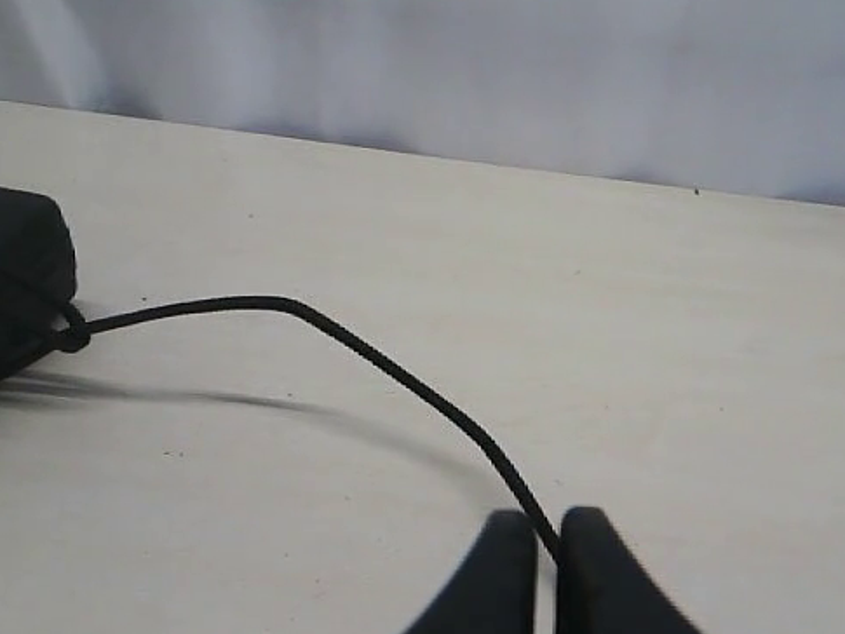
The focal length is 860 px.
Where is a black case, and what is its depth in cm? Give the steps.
Position in the image: (20, 236)
Edge pixels: (21, 192), (21, 366)
Size in the image = 366 - 192 = 174 px
Real size ≈ 8.6 cm
Depth = focal length · real size / size in the image = 860 · 8.6 / 174 = 42.5 cm
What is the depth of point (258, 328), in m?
0.475
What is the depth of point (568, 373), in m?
0.476
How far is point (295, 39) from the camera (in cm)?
66.1
